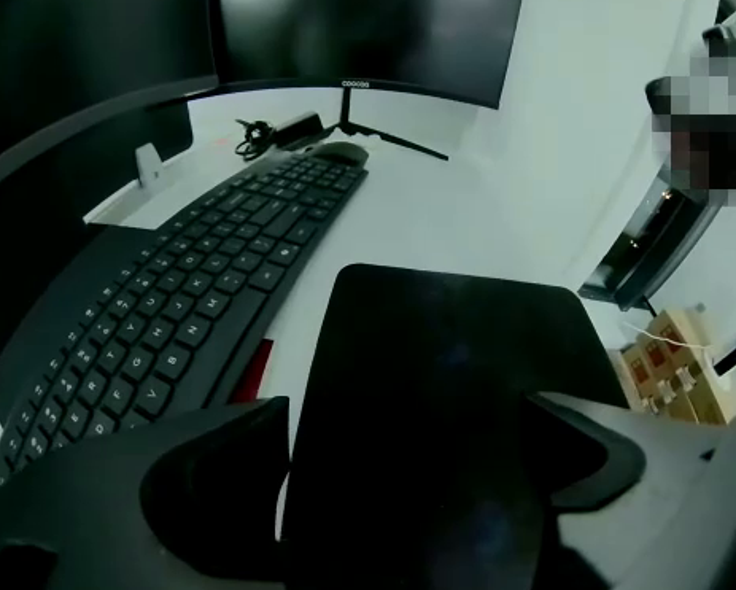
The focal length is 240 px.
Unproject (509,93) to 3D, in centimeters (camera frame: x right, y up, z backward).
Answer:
(29.5, 44.6, -36.5)

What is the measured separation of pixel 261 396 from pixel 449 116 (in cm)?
60.3

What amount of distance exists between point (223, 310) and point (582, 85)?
74.4 centimetres

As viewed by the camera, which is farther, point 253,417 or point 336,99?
point 336,99

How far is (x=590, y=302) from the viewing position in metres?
1.02

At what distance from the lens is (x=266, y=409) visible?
0.09 m

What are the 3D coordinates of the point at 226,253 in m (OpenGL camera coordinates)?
(-0.101, 0.028, -0.160)

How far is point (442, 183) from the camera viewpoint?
303mm

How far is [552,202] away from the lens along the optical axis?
0.52 m

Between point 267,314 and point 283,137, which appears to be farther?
point 283,137

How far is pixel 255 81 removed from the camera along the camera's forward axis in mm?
268

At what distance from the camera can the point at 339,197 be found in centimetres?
23.1

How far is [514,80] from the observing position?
0.34 metres

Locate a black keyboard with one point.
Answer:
(166, 302)

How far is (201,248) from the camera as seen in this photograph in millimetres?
158

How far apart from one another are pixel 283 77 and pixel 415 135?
326mm

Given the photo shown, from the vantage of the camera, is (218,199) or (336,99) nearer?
(218,199)

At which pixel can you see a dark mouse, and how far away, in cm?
(339, 155), 29.1 cm

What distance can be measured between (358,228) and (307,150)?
19.7 centimetres
